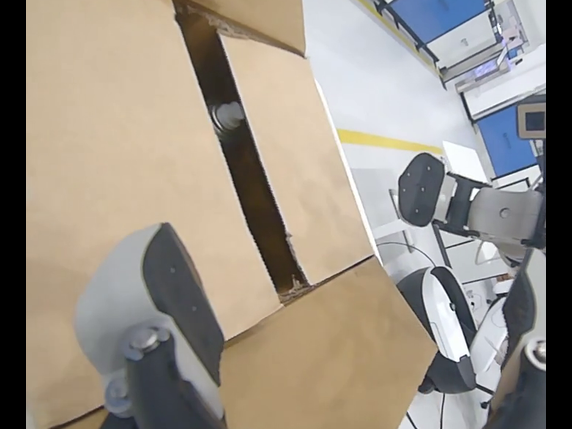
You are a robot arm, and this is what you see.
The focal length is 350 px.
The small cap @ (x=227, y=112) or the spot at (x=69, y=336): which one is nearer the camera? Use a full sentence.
Between the spot at (x=69, y=336) and the small cap @ (x=227, y=112), the nearer to the camera turns out to be the spot at (x=69, y=336).
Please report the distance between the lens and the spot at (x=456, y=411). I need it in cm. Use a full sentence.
In this image, the depth of the spot at (x=456, y=411) is roughly 220.4 cm.
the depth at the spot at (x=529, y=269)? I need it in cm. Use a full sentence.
The z-distance from the camera to the spot at (x=529, y=269) is 9.6 cm.
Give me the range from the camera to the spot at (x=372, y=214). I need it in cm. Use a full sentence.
The distance between the lens and the spot at (x=372, y=214) is 218.7 cm.
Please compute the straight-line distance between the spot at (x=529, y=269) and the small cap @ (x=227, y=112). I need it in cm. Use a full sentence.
A straight line from the spot at (x=529, y=269) to the small cap @ (x=227, y=112) would be 29.2 cm long.
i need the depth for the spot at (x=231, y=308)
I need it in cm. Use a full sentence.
From the viewpoint of this photo, the spot at (x=231, y=308) is 21.1 cm away.
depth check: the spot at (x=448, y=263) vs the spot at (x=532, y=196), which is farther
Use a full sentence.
In terms of distance to the camera, between the spot at (x=448, y=263) and the spot at (x=532, y=196) the larger belongs to the spot at (x=448, y=263).
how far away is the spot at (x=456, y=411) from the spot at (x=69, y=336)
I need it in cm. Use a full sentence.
As the crow flies, the spot at (x=69, y=336) to the spot at (x=456, y=411) is 276.3 cm.
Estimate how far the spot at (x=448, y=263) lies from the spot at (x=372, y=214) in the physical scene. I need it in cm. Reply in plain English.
Straight-line distance, the spot at (x=372, y=214) to the spot at (x=448, y=263): 125.3 cm.
